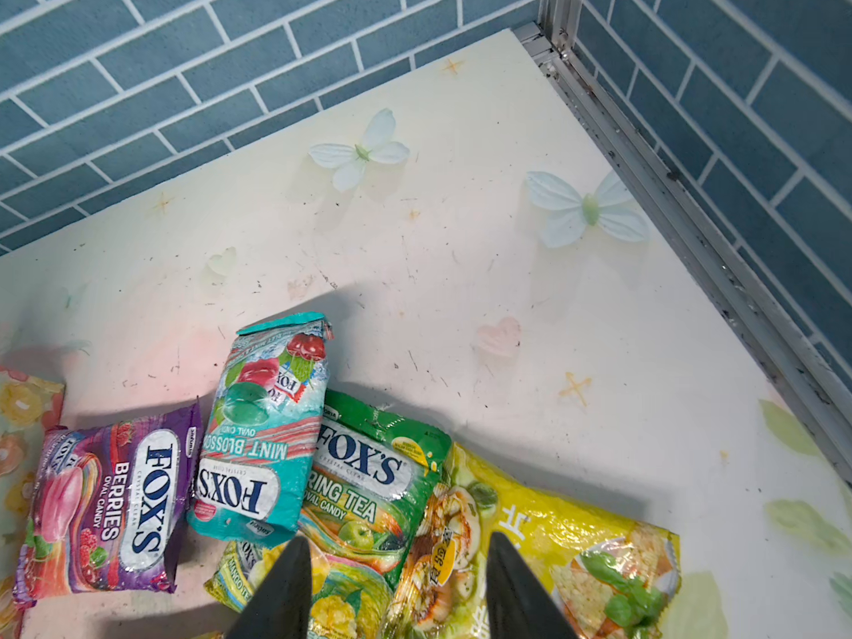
| gap fingertips the purple packet at <112, 482> | 31.9cm |
